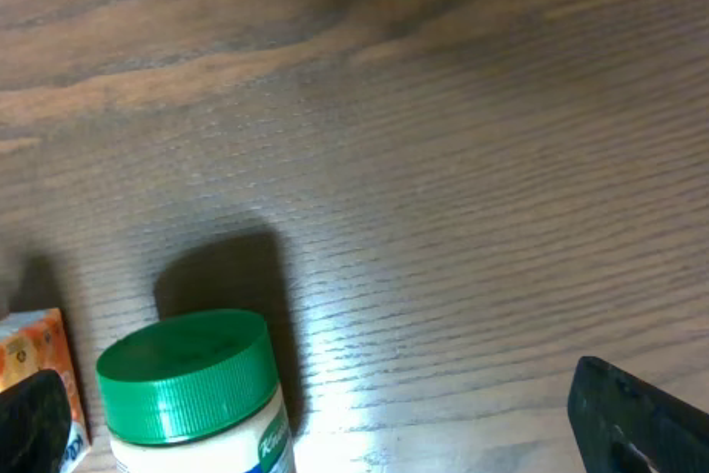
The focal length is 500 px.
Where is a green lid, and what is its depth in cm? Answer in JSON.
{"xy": [187, 377], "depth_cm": 16.2}
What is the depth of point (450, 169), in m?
0.205
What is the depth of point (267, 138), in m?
0.208
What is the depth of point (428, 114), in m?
0.201
